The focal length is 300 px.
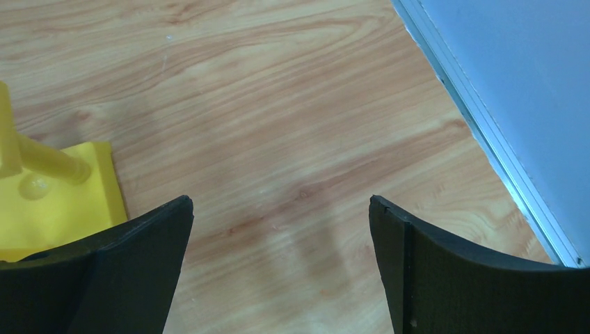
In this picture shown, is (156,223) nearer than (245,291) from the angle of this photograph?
Yes

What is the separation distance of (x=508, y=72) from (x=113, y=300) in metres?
0.325

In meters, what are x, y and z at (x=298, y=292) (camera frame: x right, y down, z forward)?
(0.004, 0.081, 0.190)

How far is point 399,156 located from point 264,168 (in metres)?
0.101

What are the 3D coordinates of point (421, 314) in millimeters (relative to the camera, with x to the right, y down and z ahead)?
(39, 45, 89)

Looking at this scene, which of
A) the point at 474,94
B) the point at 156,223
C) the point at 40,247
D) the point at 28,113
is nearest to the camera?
the point at 156,223

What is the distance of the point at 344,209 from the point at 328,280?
1.89 inches

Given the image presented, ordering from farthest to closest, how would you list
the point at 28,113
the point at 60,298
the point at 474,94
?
the point at 474,94
the point at 28,113
the point at 60,298

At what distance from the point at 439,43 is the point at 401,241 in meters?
0.255

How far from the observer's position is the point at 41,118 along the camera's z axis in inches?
7.72

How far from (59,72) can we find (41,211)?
0.100 meters

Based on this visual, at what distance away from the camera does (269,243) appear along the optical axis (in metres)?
0.196

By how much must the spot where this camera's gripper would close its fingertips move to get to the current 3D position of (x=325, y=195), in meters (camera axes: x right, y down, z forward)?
(0.030, 0.002, 0.060)

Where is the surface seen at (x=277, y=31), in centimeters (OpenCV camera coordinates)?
(-1.2, -10.6, 23.7)

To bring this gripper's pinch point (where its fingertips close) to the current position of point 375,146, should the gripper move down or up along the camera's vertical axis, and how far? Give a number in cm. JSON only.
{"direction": "up", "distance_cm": 3.4}

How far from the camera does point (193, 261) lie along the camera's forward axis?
187 millimetres

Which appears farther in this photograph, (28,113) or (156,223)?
(28,113)

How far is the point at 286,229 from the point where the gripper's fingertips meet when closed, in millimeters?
56

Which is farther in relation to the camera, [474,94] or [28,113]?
[474,94]

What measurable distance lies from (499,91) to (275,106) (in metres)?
0.214

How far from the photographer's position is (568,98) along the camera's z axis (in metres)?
0.231

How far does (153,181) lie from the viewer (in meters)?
0.196

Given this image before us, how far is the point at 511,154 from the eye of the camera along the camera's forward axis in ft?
0.895

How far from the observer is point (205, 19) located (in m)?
0.232

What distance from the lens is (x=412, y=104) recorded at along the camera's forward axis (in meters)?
0.238

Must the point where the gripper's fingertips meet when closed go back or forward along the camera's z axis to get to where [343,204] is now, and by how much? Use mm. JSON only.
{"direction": "forward", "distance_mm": 60}

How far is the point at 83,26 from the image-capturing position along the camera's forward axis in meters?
0.216
